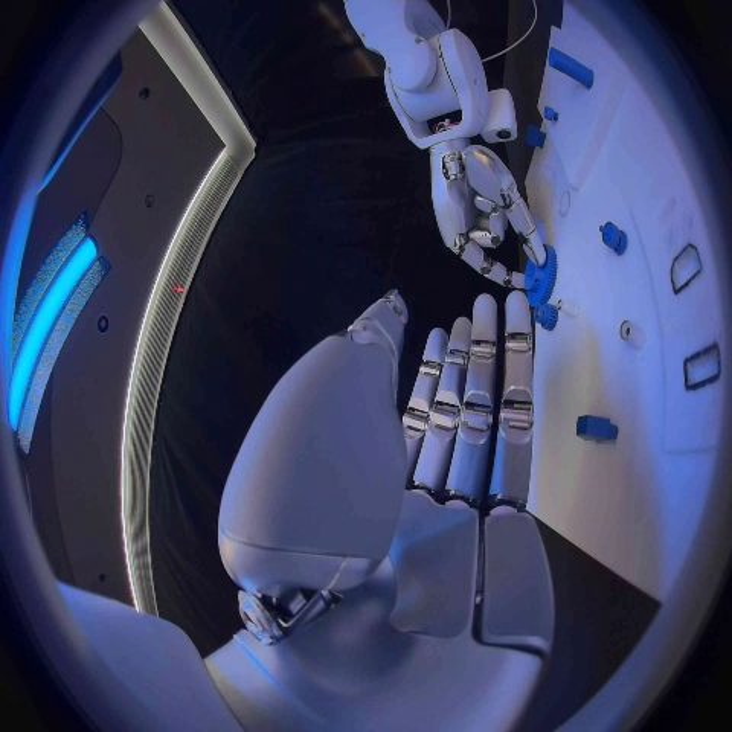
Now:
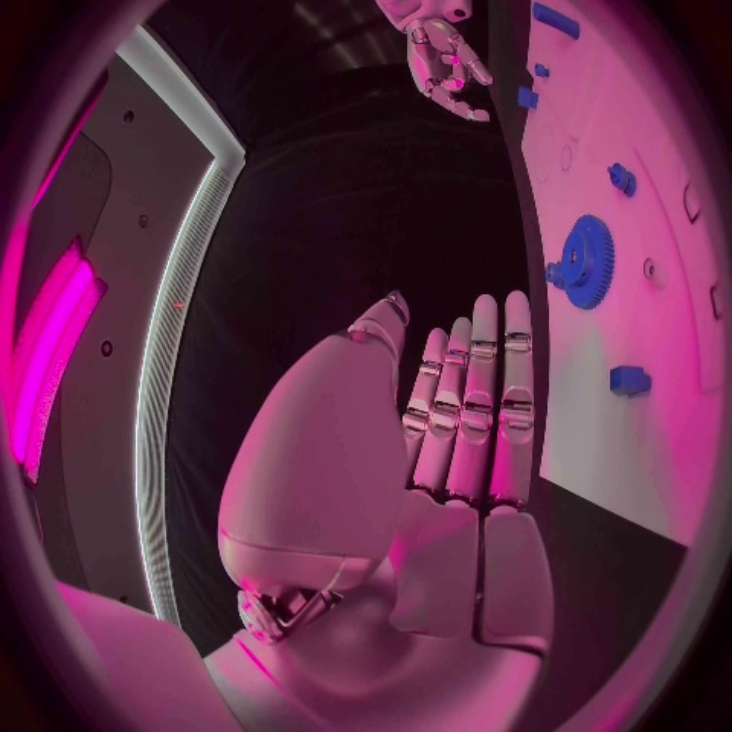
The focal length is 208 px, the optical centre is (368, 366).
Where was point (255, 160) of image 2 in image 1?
[265, 154]
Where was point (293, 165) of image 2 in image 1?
[302, 164]
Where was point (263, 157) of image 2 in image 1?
[273, 152]
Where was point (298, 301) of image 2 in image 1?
[296, 300]
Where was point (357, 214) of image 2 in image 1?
[361, 222]
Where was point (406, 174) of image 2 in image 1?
[412, 189]
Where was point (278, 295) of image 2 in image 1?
[277, 292]
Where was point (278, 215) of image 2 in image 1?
[283, 212]
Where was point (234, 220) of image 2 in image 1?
[239, 210]
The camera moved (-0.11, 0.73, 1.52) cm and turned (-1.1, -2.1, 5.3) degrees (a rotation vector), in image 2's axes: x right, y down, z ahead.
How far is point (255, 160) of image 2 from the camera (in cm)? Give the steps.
Same point in image 1: (265, 154)
Lens distortion: too large to triangulate
Depth ≈ 112.4 cm
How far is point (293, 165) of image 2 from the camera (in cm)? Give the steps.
Same point in image 1: (302, 164)
Lens distortion: too large to triangulate
Depth ≈ 95.0 cm
